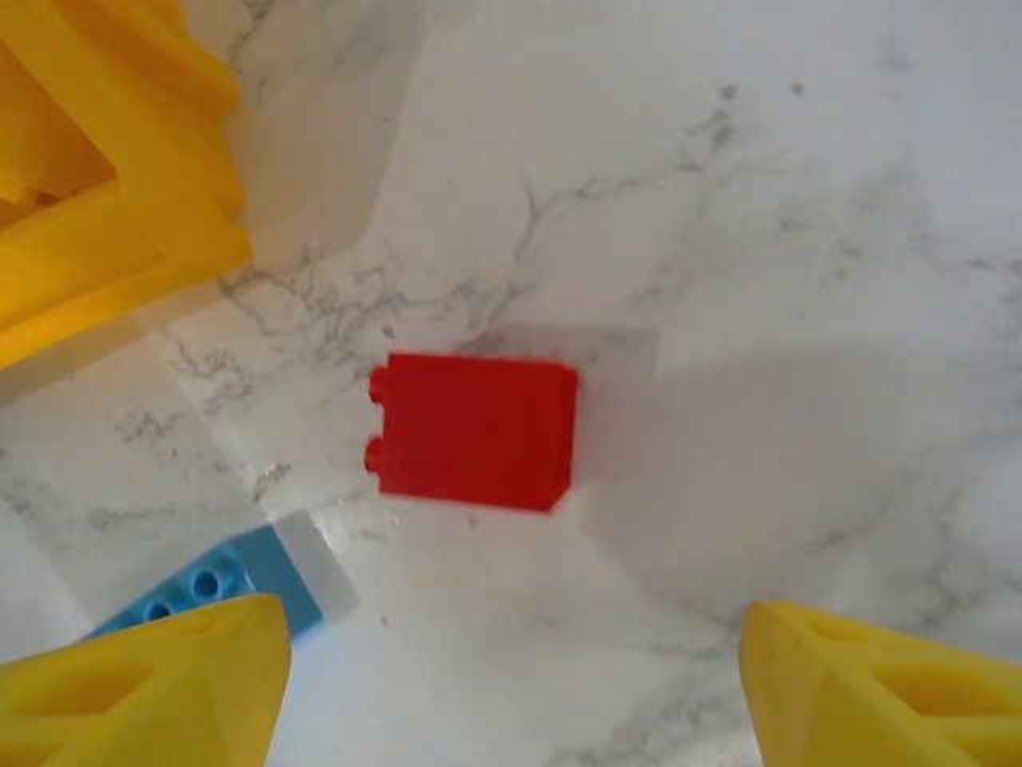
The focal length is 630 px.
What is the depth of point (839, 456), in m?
0.146
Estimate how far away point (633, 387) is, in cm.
15.6
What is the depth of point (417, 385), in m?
0.134
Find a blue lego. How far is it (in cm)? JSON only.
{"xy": [249, 563], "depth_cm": 16.0}
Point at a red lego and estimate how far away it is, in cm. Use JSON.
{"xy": [476, 430], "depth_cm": 13.2}
